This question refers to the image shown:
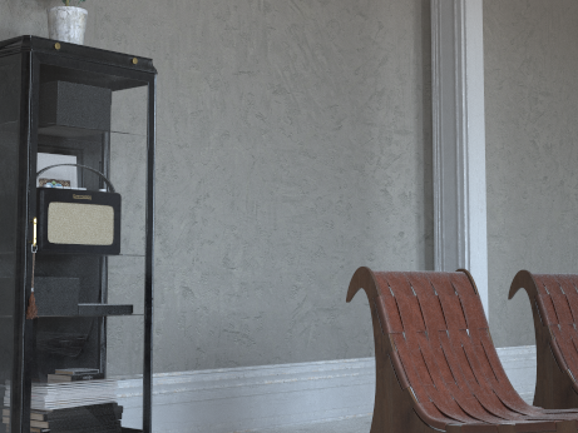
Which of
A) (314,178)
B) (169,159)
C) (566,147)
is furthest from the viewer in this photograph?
(566,147)

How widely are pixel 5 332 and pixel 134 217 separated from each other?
605 millimetres

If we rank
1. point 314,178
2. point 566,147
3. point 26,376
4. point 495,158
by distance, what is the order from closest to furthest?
point 26,376 < point 314,178 < point 495,158 < point 566,147

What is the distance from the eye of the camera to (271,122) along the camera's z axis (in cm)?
530

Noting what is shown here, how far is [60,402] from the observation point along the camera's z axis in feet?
11.7

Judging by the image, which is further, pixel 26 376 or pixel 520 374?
pixel 520 374

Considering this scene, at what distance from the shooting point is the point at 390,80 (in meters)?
6.03

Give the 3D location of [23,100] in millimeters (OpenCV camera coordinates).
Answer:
(-852, -371, 3514)

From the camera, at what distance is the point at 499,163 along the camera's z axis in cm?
685

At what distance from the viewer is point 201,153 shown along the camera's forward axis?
195 inches

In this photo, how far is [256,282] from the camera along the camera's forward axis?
518 centimetres

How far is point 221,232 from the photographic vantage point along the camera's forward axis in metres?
5.02

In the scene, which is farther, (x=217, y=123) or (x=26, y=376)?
(x=217, y=123)

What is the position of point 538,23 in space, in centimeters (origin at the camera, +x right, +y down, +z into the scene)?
(163, -127, 729)

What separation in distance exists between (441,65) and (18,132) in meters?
3.20

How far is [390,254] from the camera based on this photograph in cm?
597

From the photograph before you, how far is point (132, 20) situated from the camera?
4.66 metres

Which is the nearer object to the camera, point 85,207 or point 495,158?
point 85,207

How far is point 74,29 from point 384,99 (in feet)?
8.36

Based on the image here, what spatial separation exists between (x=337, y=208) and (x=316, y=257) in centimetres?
30

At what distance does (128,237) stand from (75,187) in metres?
0.28

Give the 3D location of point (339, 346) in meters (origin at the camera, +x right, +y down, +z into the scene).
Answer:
(0.25, 0.65, 5.61)

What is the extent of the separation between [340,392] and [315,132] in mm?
1302
